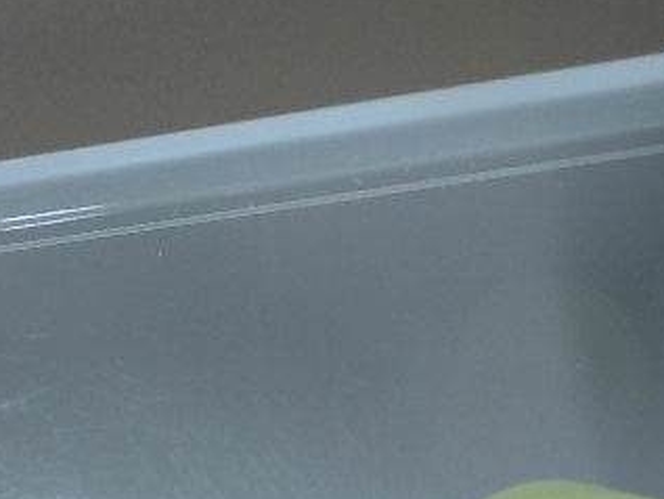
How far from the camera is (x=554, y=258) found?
0.256 meters

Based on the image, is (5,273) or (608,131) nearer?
(608,131)

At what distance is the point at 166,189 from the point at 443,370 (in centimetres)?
8.9

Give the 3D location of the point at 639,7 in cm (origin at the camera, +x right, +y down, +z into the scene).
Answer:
(8.1, -6.3, 25.0)

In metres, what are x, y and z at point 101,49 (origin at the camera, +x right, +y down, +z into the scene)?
(-0.064, -0.056, 0.270)

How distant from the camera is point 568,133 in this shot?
9.96 inches

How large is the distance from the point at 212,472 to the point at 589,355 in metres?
0.107

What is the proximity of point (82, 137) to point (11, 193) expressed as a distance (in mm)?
98

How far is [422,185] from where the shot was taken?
0.851ft

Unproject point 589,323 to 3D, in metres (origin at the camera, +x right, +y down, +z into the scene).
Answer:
(0.068, 0.020, 0.257)

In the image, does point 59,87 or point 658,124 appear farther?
point 59,87

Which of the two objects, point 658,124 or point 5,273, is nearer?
point 658,124

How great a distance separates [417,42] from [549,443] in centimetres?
11.2

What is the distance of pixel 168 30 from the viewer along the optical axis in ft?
0.875

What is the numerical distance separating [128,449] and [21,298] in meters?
0.052

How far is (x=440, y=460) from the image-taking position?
265 mm

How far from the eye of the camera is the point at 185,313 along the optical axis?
27.1cm

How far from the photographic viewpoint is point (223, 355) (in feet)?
0.886

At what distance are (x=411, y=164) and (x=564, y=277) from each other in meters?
0.050

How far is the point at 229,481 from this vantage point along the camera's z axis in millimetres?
273

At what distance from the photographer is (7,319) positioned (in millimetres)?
277
